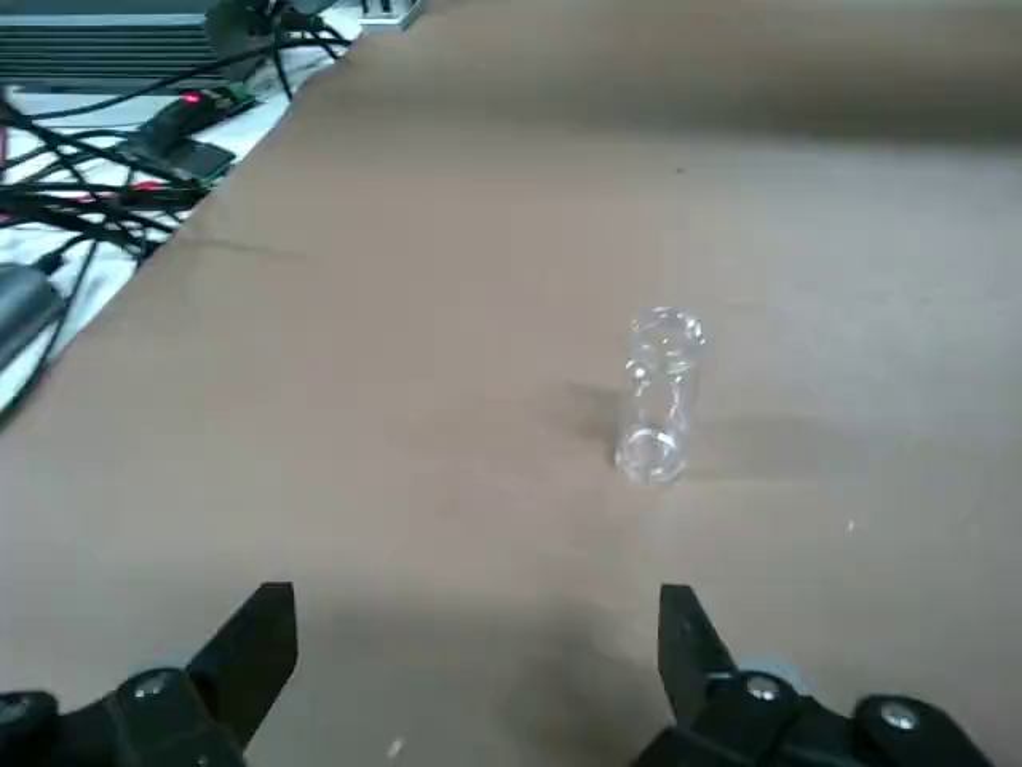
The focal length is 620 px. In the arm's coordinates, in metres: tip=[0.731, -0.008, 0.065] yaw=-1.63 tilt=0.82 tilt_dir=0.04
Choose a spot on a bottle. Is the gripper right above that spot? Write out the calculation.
Bottle: pixel (668, 342)
Where the gripper would land: (511, 667)
Gap right in the picture ≈ 0.065 m
Gap up in the picture ≈ 0.109 m
Picture right, in the arm's axes = (cos(yaw), sin(yaw)) = (cos(-1.63), sin(-1.63)) = (-0.059, -0.998)
Picture up, in the arm's axes = (-sin(yaw), cos(yaw)) = (0.998, -0.059)
Move = gap right × picture right + gap up × picture up = 0.065 × (-0.059, -0.998) + 0.109 × (0.998, -0.059) = (0.105, -0.071) m
Target = tip + move = (0.731, -0.008) + (0.105, -0.071) = (0.836, -0.079) m
Distance to move = √(0.105² + (-0.071)²) = 0.127 m
Lined up (within 0.02 m)? 0.127 ≥ 0.02, so no
